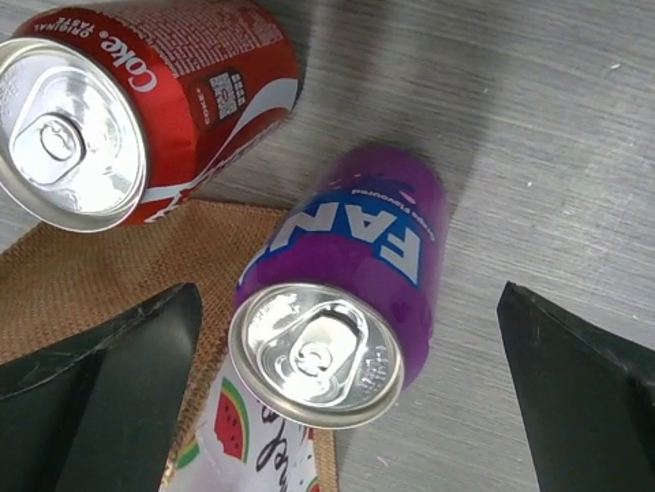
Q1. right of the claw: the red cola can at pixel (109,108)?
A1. No.

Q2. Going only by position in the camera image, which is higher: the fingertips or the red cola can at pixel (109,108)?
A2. The red cola can at pixel (109,108).

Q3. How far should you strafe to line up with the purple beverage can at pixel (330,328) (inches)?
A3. Left by 0.2 inches.

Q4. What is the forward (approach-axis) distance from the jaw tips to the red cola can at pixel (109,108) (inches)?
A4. 1.2 inches.

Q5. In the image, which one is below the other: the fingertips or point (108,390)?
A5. Point (108,390).

